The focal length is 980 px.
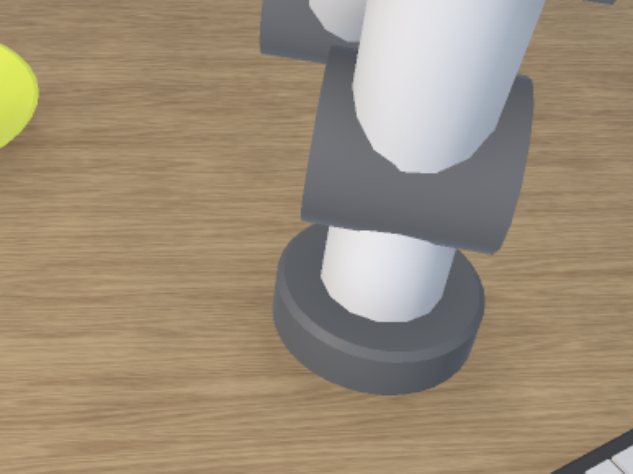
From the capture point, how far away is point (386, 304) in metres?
0.523

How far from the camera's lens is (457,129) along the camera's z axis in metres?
0.427

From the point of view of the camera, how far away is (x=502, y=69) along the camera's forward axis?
39.9 centimetres

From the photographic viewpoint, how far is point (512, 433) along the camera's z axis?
1.744ft

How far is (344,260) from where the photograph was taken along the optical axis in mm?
519
